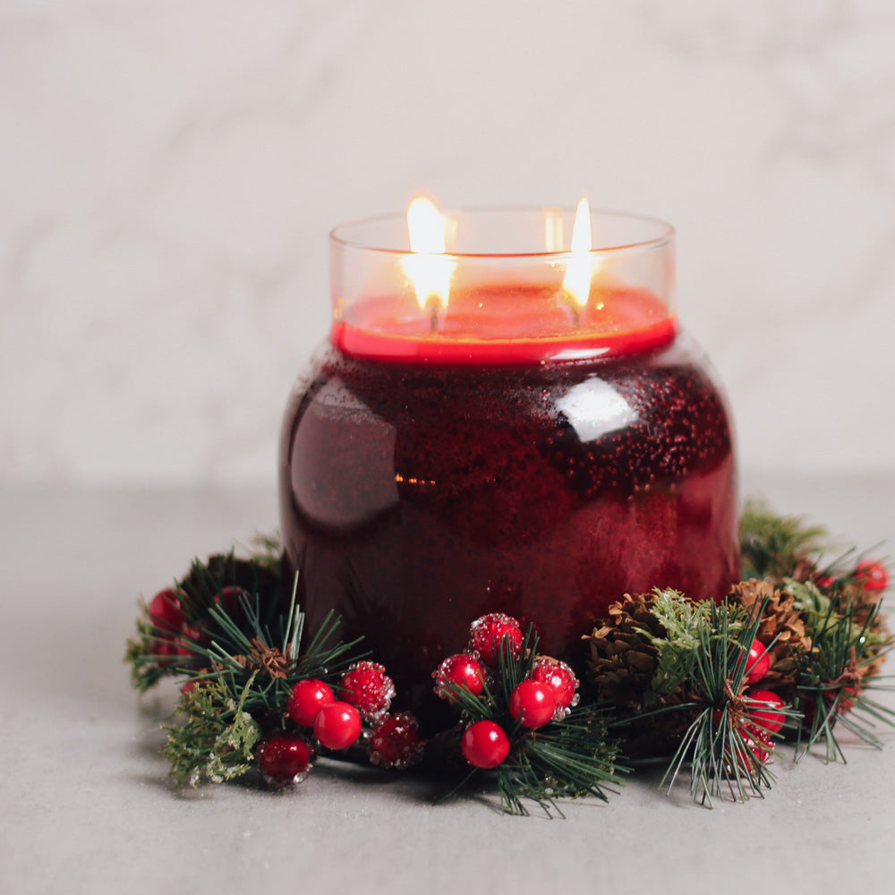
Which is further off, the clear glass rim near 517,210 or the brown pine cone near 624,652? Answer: The clear glass rim
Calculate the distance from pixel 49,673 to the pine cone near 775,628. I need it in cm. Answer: About 22.6 centimetres
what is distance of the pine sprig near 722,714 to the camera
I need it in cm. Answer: About 50.7 centimetres
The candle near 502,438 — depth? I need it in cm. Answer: About 51.4 centimetres
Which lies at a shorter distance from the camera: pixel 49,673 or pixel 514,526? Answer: Pixel 514,526
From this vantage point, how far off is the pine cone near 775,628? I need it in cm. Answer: About 52.9 centimetres
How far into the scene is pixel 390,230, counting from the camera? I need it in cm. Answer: About 59.0 centimetres
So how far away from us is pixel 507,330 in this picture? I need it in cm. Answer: About 53.0 centimetres
